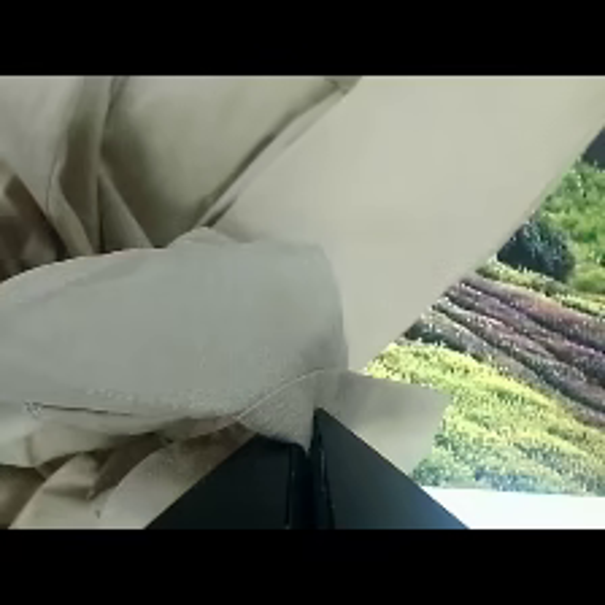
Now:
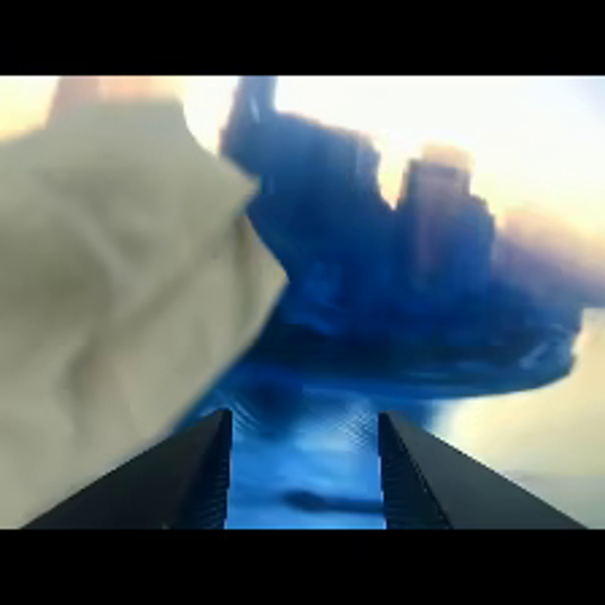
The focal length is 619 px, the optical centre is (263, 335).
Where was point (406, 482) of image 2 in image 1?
on the gripper
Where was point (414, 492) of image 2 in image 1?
on the gripper
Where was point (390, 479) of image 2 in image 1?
on the gripper
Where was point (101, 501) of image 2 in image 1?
on the gripper
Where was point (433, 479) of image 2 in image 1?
on the gripper
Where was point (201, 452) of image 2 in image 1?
on the gripper
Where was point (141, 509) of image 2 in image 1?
on the gripper
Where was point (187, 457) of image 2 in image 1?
on the gripper
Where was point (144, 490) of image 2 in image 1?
on the gripper
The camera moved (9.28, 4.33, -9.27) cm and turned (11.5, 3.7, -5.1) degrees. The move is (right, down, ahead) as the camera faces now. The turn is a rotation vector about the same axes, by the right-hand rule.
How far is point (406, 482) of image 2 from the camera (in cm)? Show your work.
Match in image 1: it moves with the camera, so can't triangulate
Depth by eye: about 14.3 cm
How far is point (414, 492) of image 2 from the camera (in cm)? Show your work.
Match in image 1: it moves with the camera, so can't triangulate
Depth by eye: about 13.6 cm
